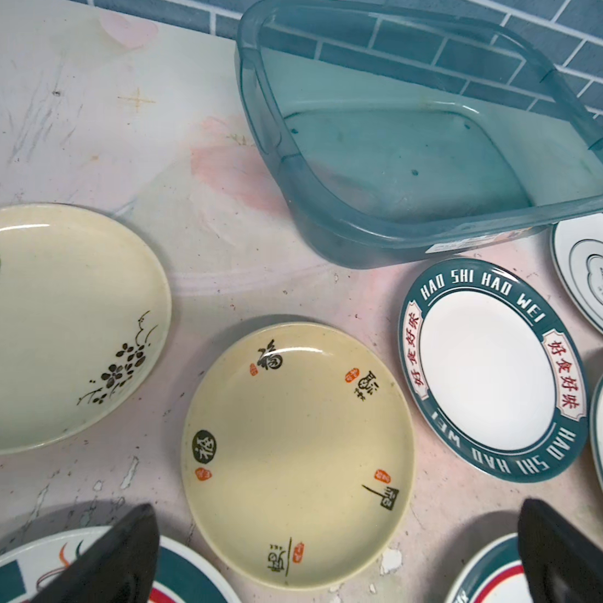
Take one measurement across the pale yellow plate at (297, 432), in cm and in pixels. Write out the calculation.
Physical size ≈ 14.8 cm
Opposite edges: (181, 459), (413, 452)
Size in pixels = √((413 − 181)² + (459 − 452)²) = 232 px
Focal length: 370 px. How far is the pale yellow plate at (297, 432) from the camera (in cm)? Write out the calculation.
Depth = focal length × physical size / size in pixels = 370 × 14.8 / 232 = 23.6 cm
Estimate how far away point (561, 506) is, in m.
0.289
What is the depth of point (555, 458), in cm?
29.0
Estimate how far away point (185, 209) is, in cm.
30.1
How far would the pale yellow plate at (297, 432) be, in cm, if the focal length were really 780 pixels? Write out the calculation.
Depth = focal length × physical size / size in pixels = 780 × 14.8 / 232 = 49.8 cm
